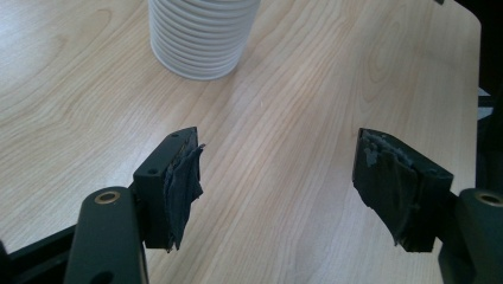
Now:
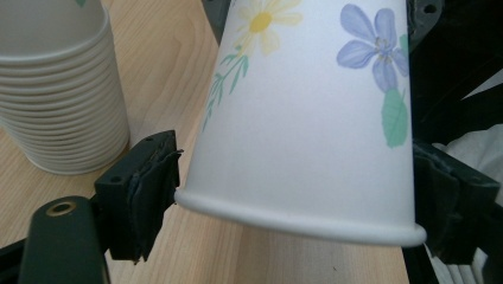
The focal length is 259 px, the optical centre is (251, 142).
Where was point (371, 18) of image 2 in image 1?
out of view
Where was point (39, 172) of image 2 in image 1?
[159, 65]
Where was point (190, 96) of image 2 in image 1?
[300, 42]
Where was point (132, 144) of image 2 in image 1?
[239, 69]
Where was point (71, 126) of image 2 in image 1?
[213, 24]
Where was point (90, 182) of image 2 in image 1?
[198, 90]
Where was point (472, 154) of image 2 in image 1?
out of view
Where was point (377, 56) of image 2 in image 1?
out of view
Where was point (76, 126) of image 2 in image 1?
[216, 26]
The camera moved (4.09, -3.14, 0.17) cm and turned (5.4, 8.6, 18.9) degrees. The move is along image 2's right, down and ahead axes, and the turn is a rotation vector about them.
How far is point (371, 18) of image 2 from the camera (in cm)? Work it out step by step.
Same point in image 1: out of view, so can't triangulate
Depth ≈ 5.8 cm
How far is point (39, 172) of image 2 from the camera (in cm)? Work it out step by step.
Same point in image 1: (159, 65)
Lens distortion: small
Corrected for the turn = (159, 65) rotated by (-5.4, -8.6, -18.9) degrees = (97, 128)
Disparity in x = 97 - 39 = 58 px
Pixels from centre = 97 - 251 = -154 px
Depth = (focal length * move right - pixels from centre * move ahead) / disparity = (259 * 4.09 - (-154) * 0.17) / 58 = (1059.31 - (-26.18)) / 58 = 1085.49 / 58 = 18.7 cm
